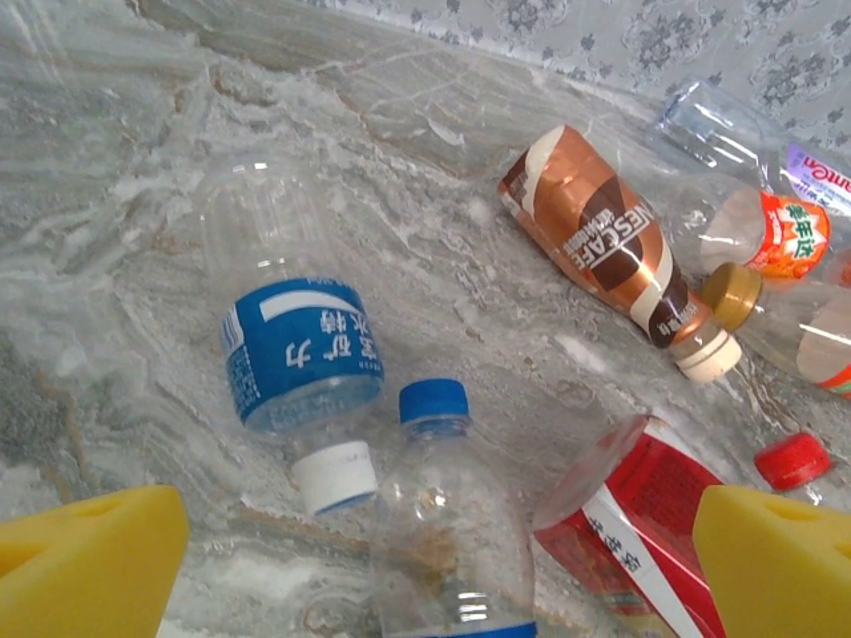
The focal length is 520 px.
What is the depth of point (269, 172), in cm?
24.3
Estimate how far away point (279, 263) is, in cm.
21.7
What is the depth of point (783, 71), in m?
0.427
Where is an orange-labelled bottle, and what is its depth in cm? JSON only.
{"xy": [785, 233], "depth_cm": 30.2}
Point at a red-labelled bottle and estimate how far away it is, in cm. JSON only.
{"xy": [638, 525], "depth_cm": 19.0}
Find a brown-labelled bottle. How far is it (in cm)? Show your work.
Pixel: (605, 239)
Endpoints: (524, 152), (728, 370)
Size in pixels = √((728 - 524)² + (370 - 152)²) = 299 px
Actual size ≈ 16.2 cm
Distance = focal length × actual size / size in pixels = 520 × 16.2 / 299 = 28.2 cm
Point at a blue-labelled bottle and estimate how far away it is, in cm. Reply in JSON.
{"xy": [303, 352], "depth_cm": 19.9}
